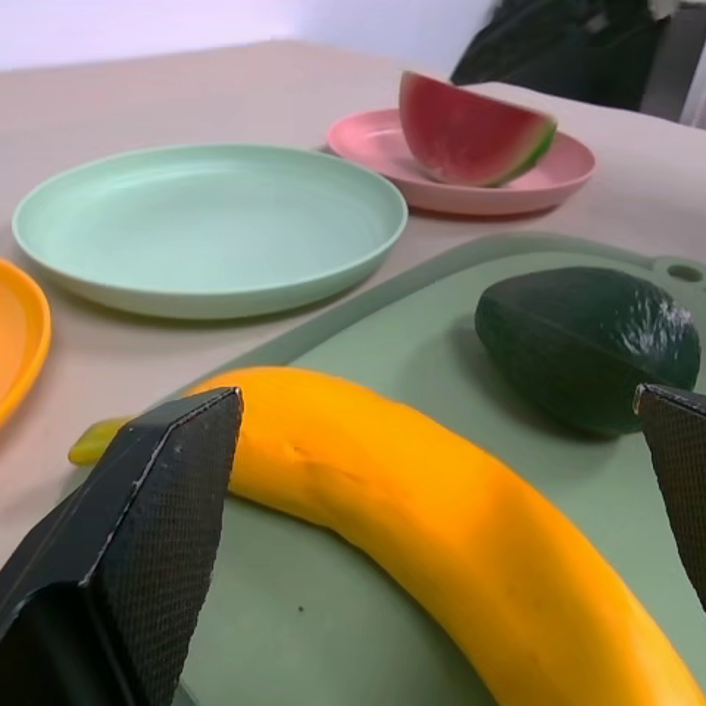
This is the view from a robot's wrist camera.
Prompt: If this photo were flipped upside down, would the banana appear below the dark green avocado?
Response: No.

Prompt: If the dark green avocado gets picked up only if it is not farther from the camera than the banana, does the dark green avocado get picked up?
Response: No.

